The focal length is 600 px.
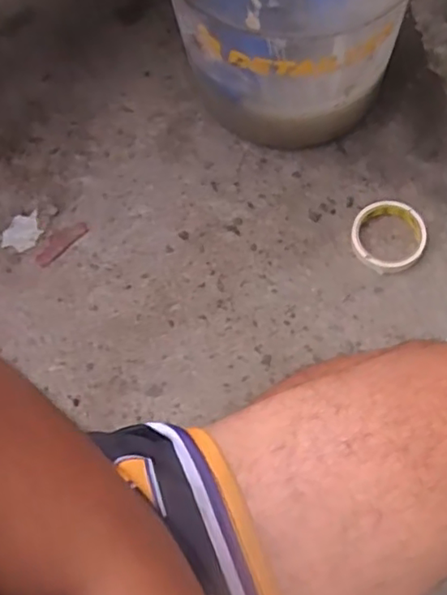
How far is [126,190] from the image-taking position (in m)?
0.804

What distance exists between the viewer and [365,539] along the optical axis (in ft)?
1.176

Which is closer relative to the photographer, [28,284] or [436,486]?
[436,486]

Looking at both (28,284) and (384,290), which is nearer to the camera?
(384,290)

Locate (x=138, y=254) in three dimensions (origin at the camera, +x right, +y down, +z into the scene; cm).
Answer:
(-10.4, -5.3, 77.4)

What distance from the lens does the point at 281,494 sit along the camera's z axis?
1.195ft

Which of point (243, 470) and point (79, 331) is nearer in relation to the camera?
point (243, 470)

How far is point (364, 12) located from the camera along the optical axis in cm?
55.3

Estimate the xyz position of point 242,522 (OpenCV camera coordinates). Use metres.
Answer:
(0.013, 0.135, 0.363)

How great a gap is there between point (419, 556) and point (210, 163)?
22.49 inches

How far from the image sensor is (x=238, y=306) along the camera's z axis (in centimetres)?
73.1

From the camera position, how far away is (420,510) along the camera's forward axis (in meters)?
0.368

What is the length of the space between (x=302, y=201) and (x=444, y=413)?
43.7 cm

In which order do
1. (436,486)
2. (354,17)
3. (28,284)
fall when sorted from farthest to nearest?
(28,284)
(354,17)
(436,486)

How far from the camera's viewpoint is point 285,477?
36.9cm

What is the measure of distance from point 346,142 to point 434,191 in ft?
0.433

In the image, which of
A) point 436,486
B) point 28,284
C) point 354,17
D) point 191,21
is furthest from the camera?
point 28,284

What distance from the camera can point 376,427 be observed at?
15.10 inches

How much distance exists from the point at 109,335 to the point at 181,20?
1.196 feet

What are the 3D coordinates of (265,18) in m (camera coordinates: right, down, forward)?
(0.040, -0.259, 0.554)

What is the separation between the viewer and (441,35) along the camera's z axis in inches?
31.30

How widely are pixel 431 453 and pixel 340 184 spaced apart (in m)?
0.471

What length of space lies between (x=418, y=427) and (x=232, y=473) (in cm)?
12.4
